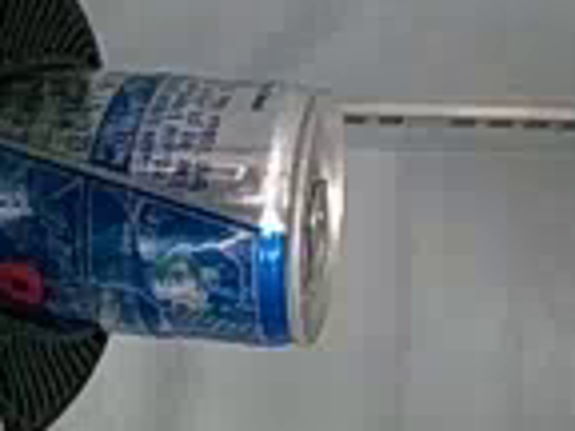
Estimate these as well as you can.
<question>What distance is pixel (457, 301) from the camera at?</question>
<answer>About 0.34 m.</answer>
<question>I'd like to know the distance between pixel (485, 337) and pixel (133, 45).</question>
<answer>About 0.17 m.</answer>
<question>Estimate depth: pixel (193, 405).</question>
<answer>About 0.35 m.</answer>
